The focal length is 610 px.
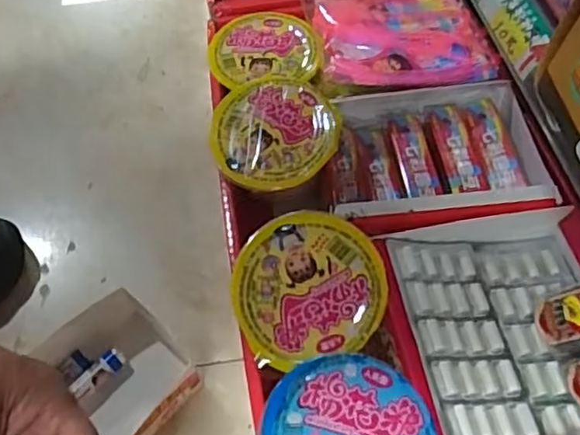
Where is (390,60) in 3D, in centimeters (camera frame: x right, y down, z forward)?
(8.1, -12.9, 49.2)

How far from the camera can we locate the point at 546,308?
39.9 centimetres

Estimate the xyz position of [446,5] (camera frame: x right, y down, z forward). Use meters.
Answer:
(0.139, -0.189, 0.531)

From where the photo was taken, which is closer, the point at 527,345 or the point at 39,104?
the point at 527,345

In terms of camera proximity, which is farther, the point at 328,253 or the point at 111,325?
the point at 111,325

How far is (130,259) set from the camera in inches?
20.98

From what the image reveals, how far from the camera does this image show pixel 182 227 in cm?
54.6

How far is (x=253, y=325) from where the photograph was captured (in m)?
0.381

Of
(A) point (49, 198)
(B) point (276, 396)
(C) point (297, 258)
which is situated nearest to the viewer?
(B) point (276, 396)

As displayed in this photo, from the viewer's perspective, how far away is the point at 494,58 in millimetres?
487

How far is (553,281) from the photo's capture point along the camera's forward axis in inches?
16.89

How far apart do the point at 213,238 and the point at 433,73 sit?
0.228 m

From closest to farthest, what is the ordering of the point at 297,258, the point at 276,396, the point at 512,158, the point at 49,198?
the point at 276,396 → the point at 297,258 → the point at 512,158 → the point at 49,198

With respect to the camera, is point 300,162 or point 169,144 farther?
point 169,144

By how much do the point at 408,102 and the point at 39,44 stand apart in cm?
44.5

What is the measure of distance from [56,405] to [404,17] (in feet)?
1.299

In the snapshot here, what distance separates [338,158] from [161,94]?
242 mm

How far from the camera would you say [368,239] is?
1.301 ft

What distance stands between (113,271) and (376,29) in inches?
11.84

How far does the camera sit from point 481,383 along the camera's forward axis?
37.7 centimetres

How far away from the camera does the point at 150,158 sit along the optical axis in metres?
0.584

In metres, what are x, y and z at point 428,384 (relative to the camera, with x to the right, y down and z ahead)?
(0.075, 0.089, 0.361)

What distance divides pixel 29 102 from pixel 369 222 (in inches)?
16.05
